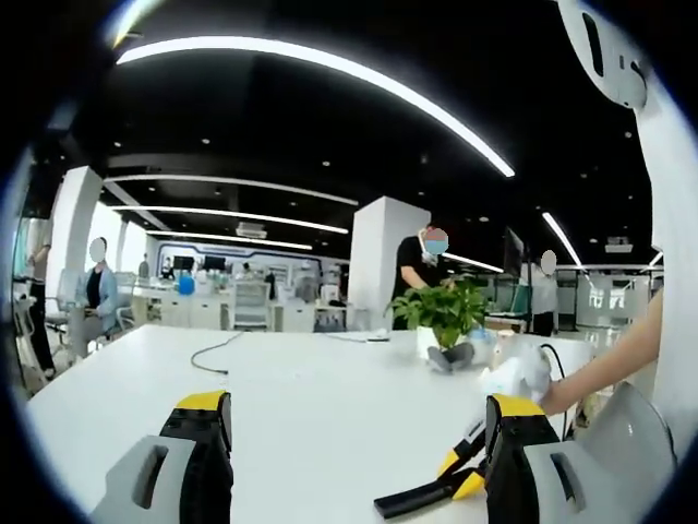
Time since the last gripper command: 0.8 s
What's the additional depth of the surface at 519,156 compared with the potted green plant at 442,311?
Estimated 3.3 ft.
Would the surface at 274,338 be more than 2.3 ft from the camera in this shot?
yes
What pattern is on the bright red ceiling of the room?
The ceiling is black, not red.
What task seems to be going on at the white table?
Handling objects with robot grippers
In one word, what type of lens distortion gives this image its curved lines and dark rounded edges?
Fisheye
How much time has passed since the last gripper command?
It has been 0.8 s since the last gripper command.
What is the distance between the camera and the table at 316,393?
Its depth is about 1.6 ft.
